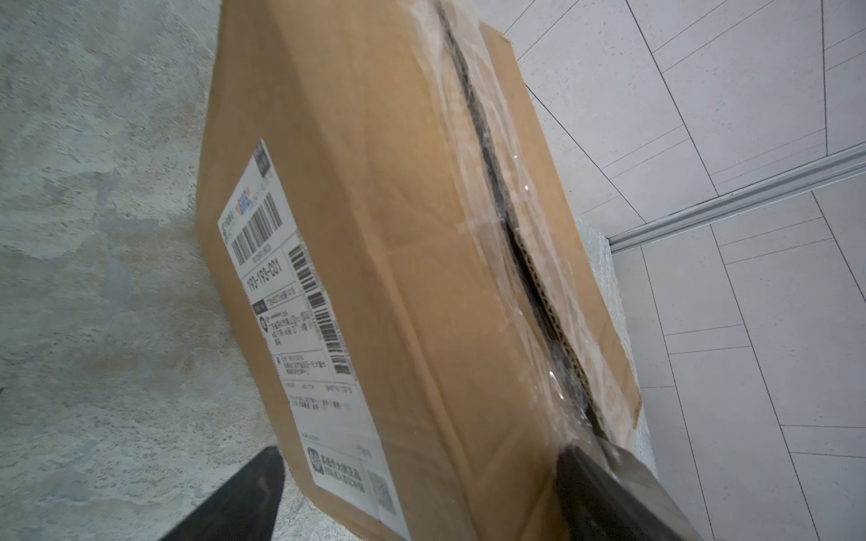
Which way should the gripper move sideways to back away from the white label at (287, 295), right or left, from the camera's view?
right
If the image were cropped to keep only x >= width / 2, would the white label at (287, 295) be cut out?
yes
